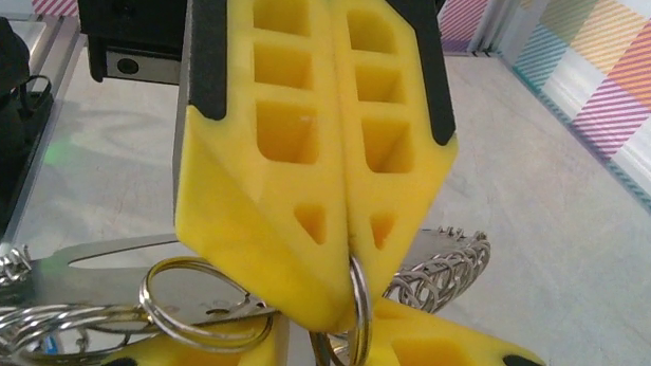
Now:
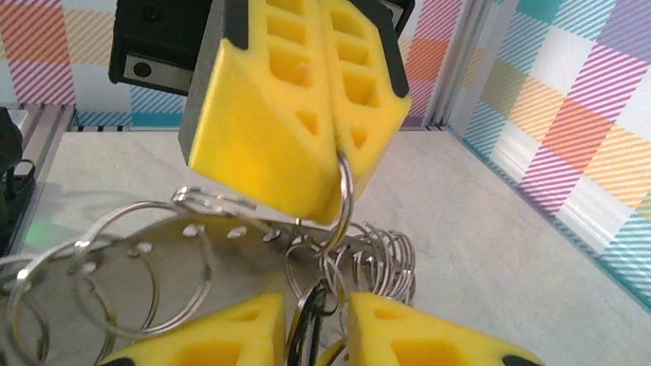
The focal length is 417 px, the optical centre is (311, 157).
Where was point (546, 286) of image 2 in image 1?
[592, 234]
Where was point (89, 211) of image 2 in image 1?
[108, 132]
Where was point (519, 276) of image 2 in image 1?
[562, 222]
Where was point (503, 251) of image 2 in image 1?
[547, 194]
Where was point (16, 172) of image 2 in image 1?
[32, 89]
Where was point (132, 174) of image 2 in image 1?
[153, 93]
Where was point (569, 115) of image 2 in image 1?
[646, 44]
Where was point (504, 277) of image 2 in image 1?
[546, 223]
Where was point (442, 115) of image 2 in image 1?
[492, 40]
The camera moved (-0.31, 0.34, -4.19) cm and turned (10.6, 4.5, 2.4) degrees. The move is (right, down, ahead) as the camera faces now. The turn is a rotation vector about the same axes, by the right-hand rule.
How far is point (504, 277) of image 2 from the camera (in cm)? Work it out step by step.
In image 1: (546, 223)
Lens distortion: small
Without the rotation = (546, 223) rotated by (-10.6, -4.5, -2.4) degrees = (518, 291)
Disparity in x = 518 - 504 = 14 px
Pixels from centre = 518 - 311 = 207 px
Depth = (focal length · move right - pixels from centre · move ahead) / disparity = (417 · (-0.31) - 207 · (-4.19)) / 14 = (-129.27 - (-867.33)) / 14 = 738.06 / 14 = 52.7 cm
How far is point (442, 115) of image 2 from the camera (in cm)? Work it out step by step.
In image 1: (492, 40)
Lens distortion: small
Without the rotation = (492, 40) rotated by (-10.6, -4.5, -2.4) degrees = (446, 116)
Disparity in x = 446 - 442 = 4 px, too small to triangulate
Estimated depth ≈ 92.6 cm
